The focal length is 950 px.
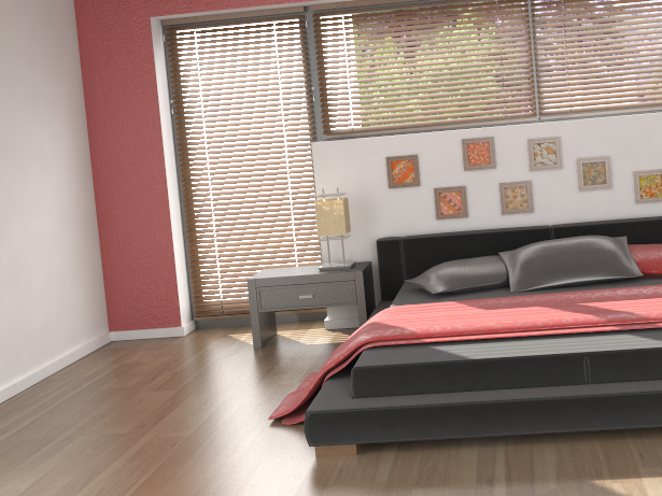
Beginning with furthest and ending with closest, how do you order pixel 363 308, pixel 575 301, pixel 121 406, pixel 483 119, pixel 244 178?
pixel 244 178 > pixel 483 119 > pixel 363 308 > pixel 121 406 > pixel 575 301

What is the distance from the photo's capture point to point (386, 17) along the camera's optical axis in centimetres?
616

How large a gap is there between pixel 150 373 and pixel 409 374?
2152 millimetres

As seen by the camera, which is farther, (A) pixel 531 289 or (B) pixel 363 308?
(B) pixel 363 308

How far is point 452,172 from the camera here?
19.5 ft

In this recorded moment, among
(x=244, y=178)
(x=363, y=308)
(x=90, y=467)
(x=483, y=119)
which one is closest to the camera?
(x=90, y=467)

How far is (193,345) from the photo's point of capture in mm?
6122

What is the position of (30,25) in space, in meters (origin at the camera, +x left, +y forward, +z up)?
(1.76, 5.73, 1.32)

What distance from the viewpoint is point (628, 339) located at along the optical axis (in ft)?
12.4

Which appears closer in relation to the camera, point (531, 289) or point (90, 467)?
point (90, 467)

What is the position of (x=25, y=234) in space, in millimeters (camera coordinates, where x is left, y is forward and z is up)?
(1710, 5547, 85)

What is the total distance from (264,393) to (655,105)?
10.2 ft

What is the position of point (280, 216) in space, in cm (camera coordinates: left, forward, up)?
(33, 643, 21)

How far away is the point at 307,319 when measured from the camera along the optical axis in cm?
654

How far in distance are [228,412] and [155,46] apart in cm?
282

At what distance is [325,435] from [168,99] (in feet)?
11.3

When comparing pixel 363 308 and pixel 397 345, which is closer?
pixel 397 345

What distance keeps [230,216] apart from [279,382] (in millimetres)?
1836

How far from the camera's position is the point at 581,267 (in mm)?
5057

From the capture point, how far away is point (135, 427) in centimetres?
445

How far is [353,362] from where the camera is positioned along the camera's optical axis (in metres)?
4.43

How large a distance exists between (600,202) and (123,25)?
3272mm

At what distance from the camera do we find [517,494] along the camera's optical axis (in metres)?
3.16
